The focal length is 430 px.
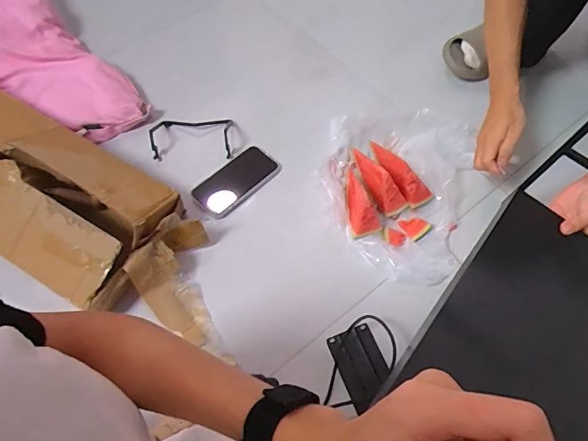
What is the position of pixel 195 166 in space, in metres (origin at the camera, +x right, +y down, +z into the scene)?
(-0.204, -0.111, 0.898)

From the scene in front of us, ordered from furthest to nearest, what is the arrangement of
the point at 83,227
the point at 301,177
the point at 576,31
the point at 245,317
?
the point at 576,31 → the point at 301,177 → the point at 245,317 → the point at 83,227

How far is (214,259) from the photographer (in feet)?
2.528

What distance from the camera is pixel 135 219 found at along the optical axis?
0.666 m

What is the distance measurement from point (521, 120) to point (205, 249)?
560 millimetres

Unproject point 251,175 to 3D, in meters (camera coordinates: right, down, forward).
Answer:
(-0.084, -0.089, 0.864)

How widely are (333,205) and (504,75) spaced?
34.4 centimetres

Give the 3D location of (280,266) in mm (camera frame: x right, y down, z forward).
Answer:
(-23, 80, 764)

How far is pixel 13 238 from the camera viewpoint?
0.695 metres

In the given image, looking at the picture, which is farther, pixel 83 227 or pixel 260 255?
pixel 260 255

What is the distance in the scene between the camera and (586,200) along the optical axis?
2.194ft

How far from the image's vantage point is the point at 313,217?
0.771 metres

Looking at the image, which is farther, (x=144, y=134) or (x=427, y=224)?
(x=144, y=134)

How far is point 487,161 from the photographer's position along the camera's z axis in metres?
0.701

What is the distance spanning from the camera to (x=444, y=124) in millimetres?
862

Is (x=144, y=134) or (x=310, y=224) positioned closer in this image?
(x=310, y=224)

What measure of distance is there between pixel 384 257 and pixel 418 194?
13.8 centimetres

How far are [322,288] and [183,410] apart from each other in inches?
16.87

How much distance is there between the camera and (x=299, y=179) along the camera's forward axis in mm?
812

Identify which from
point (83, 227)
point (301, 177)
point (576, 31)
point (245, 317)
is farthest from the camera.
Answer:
point (576, 31)

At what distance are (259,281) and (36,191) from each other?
0.389 meters

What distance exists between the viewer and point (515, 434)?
175 millimetres

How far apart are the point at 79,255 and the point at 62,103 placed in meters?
0.514
